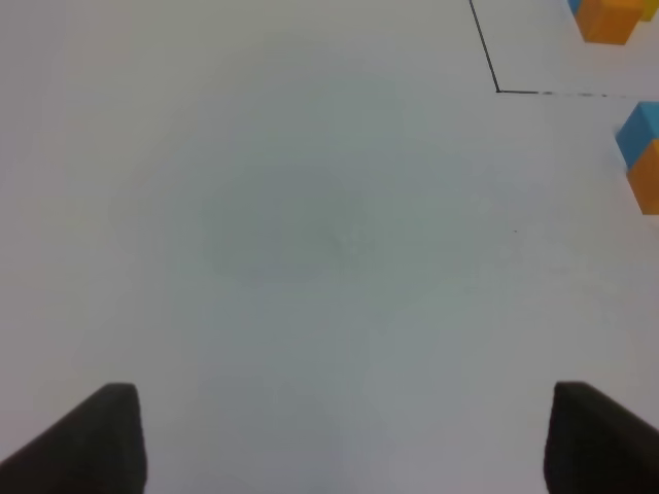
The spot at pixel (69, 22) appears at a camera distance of 19.9 in.
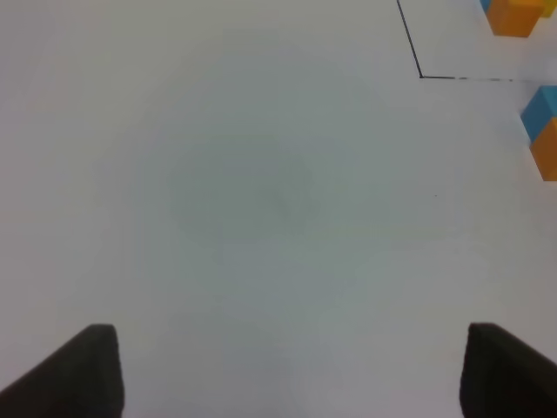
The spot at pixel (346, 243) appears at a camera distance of 15.9 in.
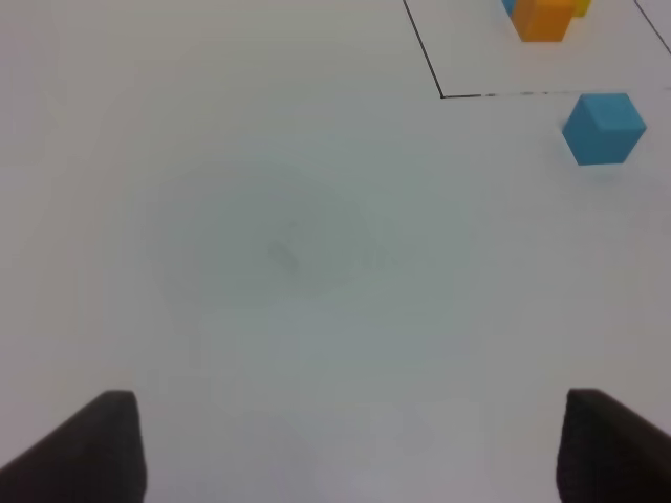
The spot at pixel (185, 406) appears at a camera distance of 14.1 in.
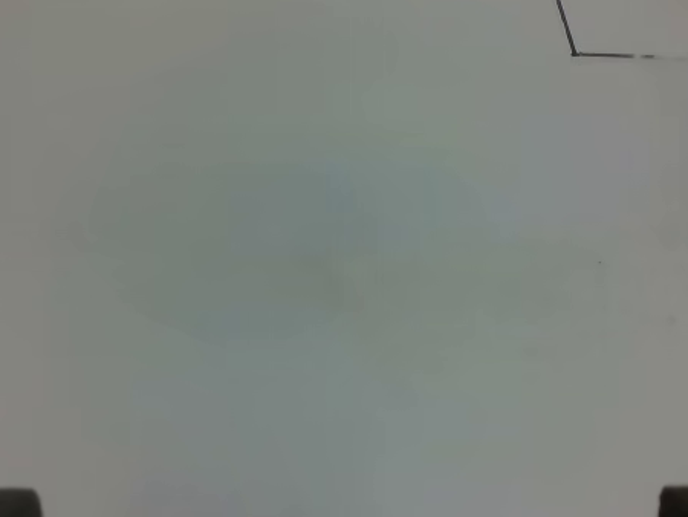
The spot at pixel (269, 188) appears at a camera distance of 17.4 in.
